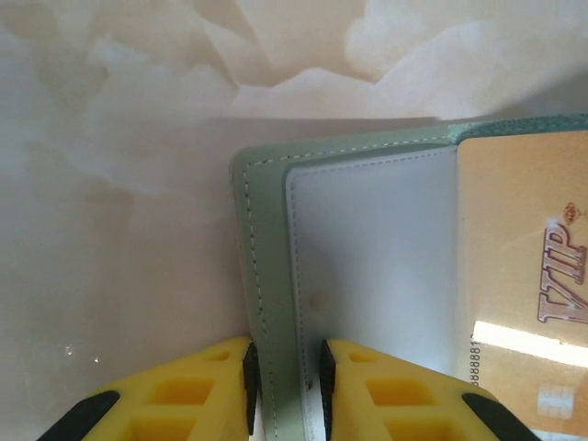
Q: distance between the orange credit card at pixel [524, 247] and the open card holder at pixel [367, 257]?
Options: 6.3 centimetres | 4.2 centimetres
4.2 centimetres

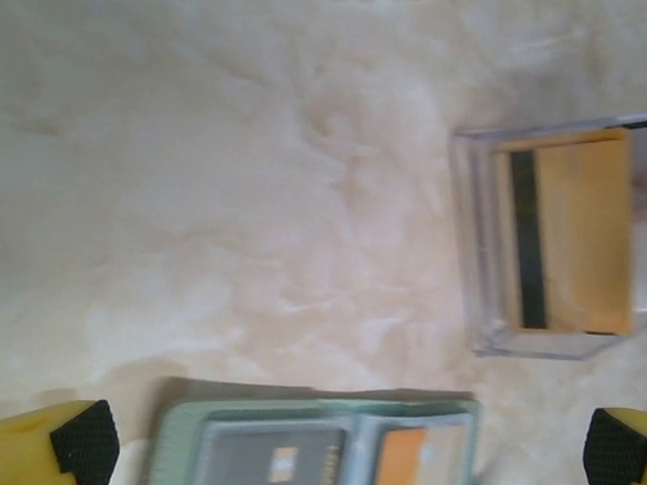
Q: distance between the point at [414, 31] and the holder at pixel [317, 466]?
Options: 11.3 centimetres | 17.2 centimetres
17.2 centimetres

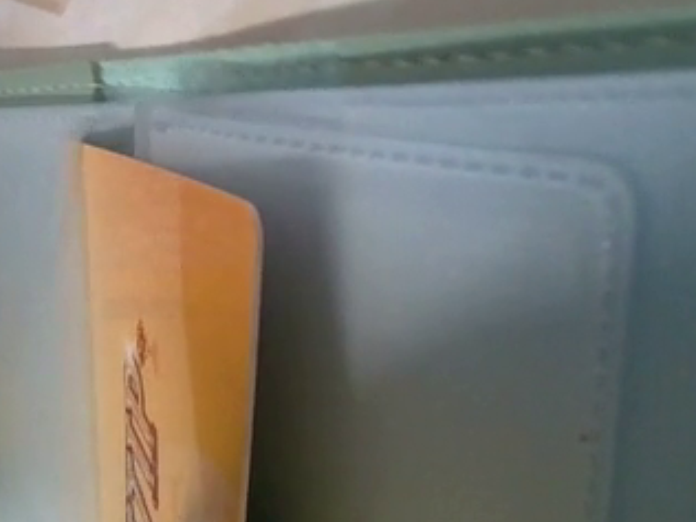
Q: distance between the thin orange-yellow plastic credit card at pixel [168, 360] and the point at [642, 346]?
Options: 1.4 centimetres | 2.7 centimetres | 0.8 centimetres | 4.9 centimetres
4.9 centimetres

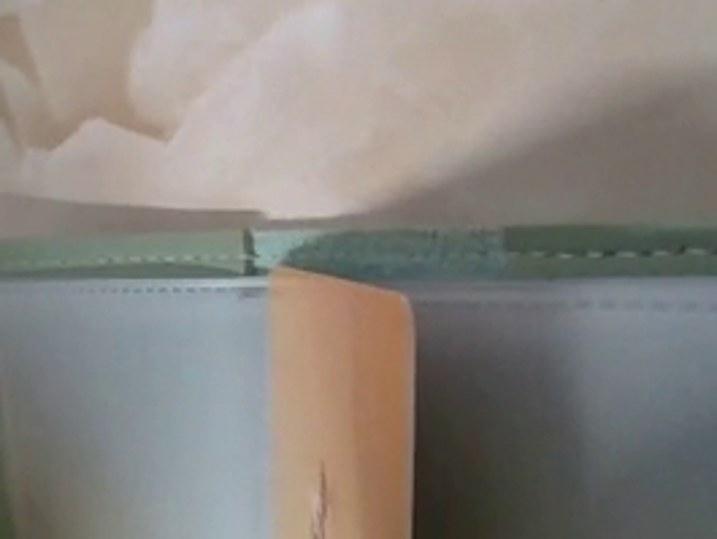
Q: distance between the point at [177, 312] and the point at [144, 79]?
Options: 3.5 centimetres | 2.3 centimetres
3.5 centimetres

